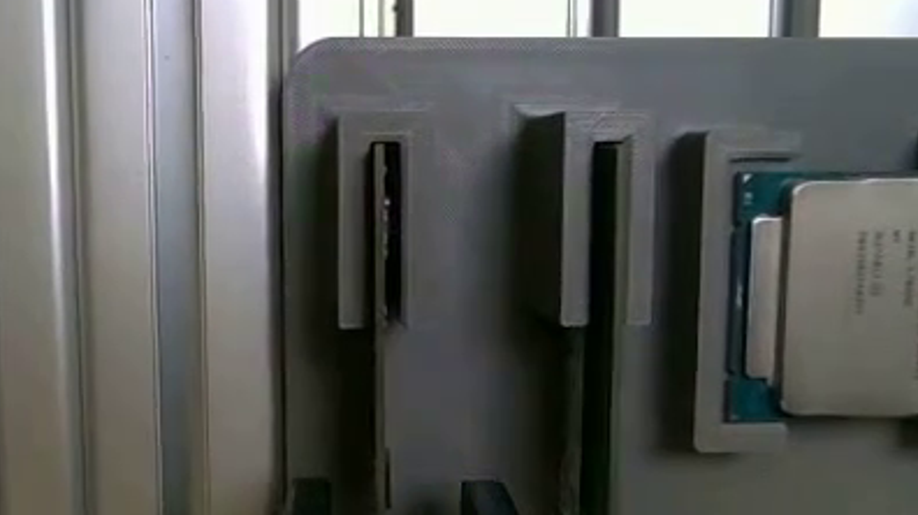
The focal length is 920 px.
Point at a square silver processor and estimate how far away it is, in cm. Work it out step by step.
Pixel: (889, 270)
Opposite edges: (884, 417), (893, 178)
Span in the image = sqrt((893 - 884)^2 + (417 - 178)^2) = 239 px
Real span: about 4.3 cm
Depth = focal length * real span / span in the image = 920 * 4.3 / 239 = 16.6 cm
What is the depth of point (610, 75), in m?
0.169
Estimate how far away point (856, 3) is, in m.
0.177
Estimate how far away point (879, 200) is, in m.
0.157
